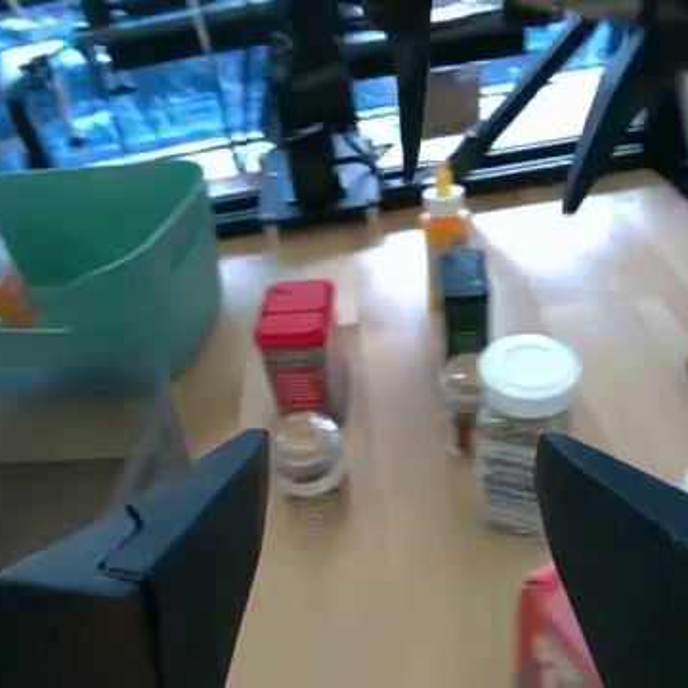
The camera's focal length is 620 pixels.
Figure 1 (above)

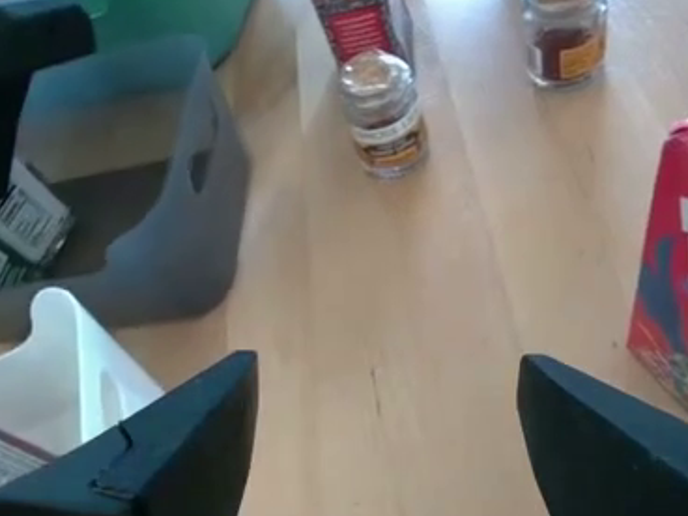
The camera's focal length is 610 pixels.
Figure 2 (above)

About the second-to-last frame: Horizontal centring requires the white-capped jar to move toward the left.
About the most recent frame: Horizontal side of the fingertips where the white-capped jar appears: left
